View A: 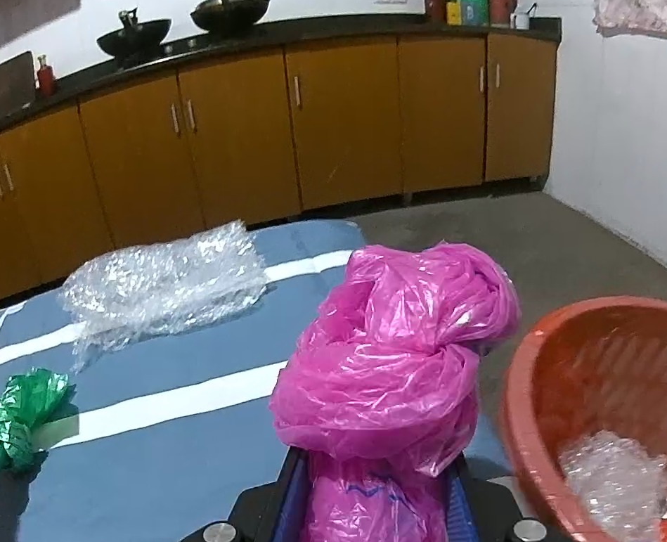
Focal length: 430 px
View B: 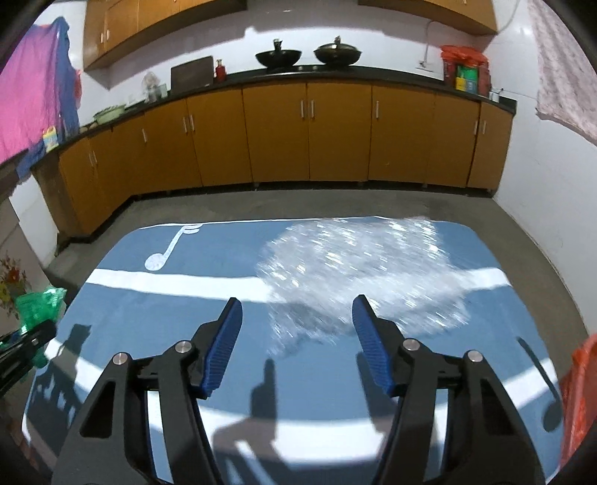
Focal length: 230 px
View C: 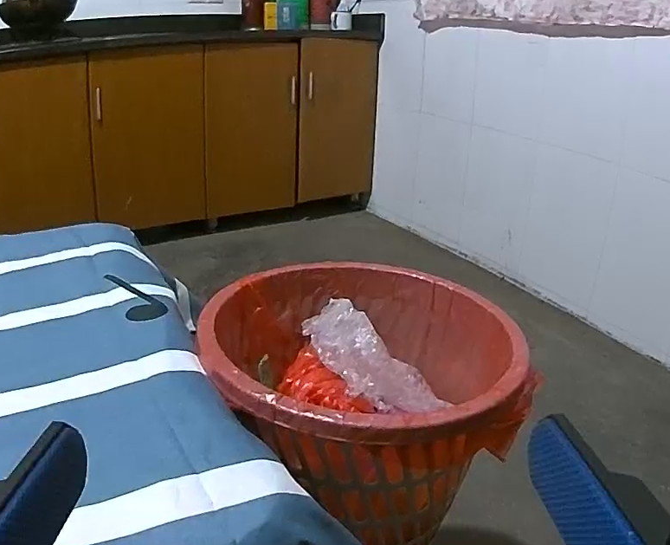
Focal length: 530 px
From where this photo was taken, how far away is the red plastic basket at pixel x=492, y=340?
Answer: 48.3 cm.
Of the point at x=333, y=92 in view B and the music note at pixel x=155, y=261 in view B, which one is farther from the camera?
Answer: The point at x=333, y=92 in view B.
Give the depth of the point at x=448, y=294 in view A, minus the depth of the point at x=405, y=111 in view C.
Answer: -196.4 cm.
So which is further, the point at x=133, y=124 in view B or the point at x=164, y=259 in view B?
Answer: The point at x=133, y=124 in view B.
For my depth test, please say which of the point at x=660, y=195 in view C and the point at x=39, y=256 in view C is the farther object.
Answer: The point at x=660, y=195 in view C.
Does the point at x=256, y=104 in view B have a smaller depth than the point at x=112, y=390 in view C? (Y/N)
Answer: N.
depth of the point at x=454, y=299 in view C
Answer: 54.8 cm.
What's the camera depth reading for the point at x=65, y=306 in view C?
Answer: 45.0 cm.
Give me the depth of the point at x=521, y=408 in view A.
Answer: 21.7 cm.
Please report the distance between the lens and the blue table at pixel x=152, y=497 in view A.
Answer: 19.9 cm.
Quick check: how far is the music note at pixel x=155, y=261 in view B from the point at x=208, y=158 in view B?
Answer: 135.1 cm.
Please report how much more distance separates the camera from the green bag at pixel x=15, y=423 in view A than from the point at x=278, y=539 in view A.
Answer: 14.7 cm.
